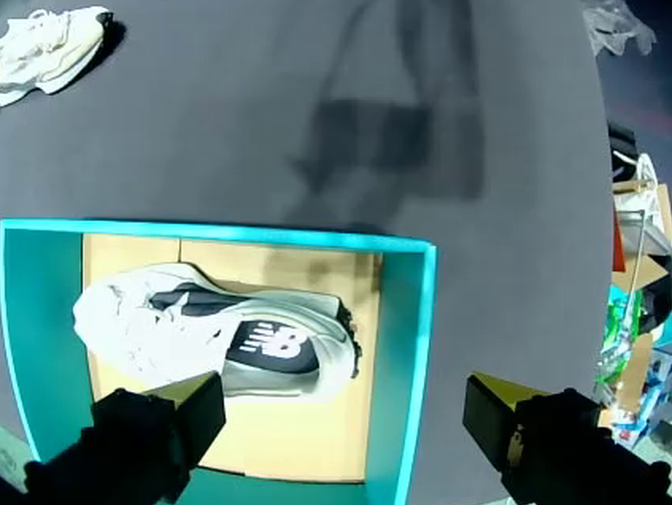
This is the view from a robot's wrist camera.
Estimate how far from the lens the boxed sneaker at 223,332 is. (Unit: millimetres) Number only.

235

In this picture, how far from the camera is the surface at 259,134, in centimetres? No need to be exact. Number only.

34

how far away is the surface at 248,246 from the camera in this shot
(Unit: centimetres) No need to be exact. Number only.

34

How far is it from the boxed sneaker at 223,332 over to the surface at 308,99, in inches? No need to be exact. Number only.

10

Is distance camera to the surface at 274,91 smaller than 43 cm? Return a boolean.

True

